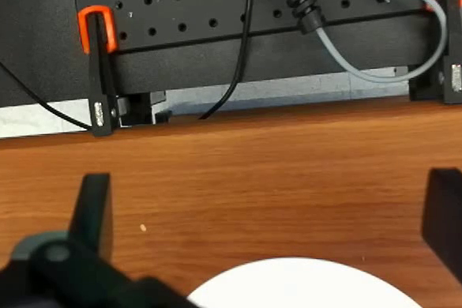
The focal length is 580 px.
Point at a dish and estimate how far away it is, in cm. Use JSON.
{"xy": [309, 291], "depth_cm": 39.8}
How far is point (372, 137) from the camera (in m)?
0.432
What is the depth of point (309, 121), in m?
0.444
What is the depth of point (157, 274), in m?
0.486
